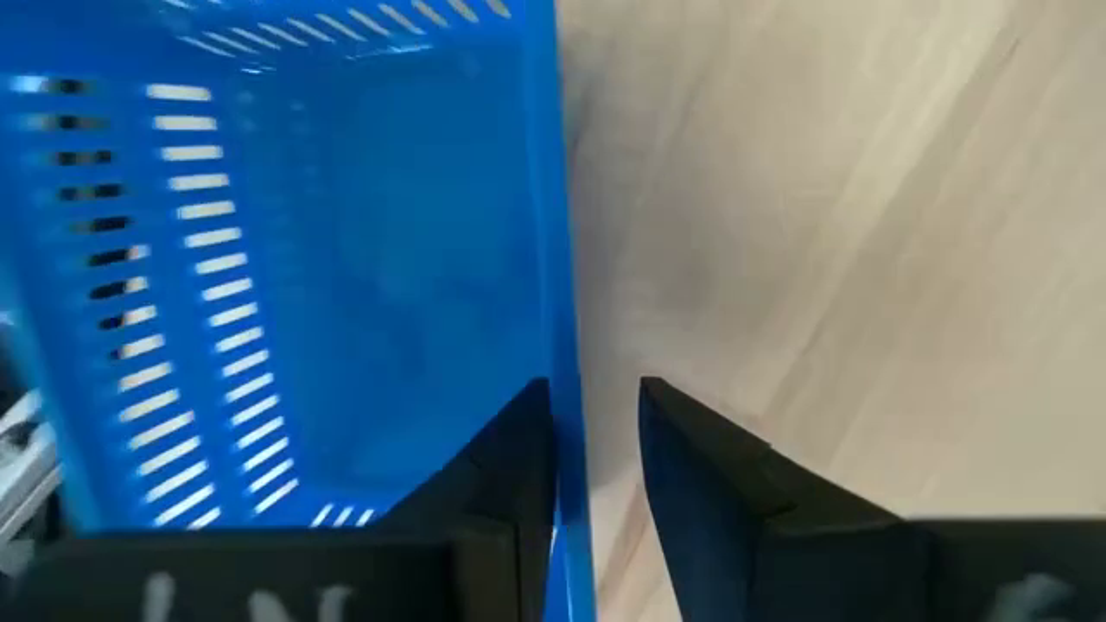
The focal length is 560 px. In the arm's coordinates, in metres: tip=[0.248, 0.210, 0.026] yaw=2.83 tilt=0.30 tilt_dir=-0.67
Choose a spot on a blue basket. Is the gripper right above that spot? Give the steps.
Blue basket: at (311, 260)
Where the gripper would land: (624, 369)
Gap right in the picture ≈ -0.083 m
Gap up in the picture ≈ 0.020 m
Picture right, in the arm's axes = (cos(yaw), sin(yaw)) = (cos(2.83), sin(2.83)) = (-0.952, 0.307)
Picture up, in the arm's axes = (-sin(yaw), cos(yaw)) = (-0.307, -0.952)
Move = gap right * picture right + gap up * picture up = -0.083 * (-0.952, 0.307) + 0.020 * (-0.307, -0.952) = (0.073, -0.045) m
New position = tip + move = (0.248, 0.210) + (0.073, -0.045) = (0.321, 0.165) m
Length of the move = sqrt(0.073^2 + (-0.045)^2) = 0.086 m
Lined up (within 0.02 m)? 0.086 >= 0.02, so no
